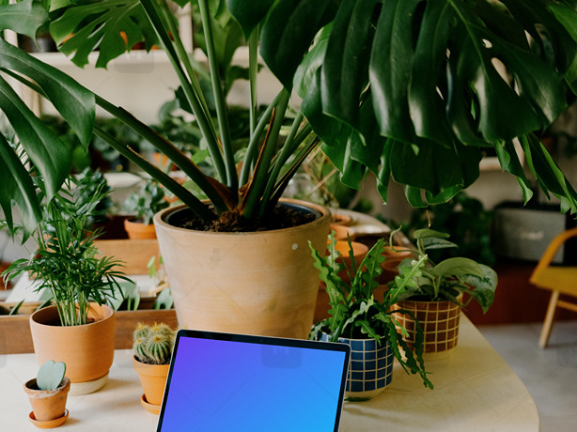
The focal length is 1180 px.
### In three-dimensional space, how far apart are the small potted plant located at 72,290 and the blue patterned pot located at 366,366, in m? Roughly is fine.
0.55 meters

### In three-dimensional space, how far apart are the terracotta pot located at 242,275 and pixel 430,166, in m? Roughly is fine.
0.45 meters

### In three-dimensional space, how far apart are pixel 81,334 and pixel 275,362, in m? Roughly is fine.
0.40 meters

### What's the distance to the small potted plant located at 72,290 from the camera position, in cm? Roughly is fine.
215 centimeters

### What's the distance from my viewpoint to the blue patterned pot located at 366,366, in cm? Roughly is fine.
205 centimeters

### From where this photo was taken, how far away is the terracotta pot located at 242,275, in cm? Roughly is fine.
203 centimeters

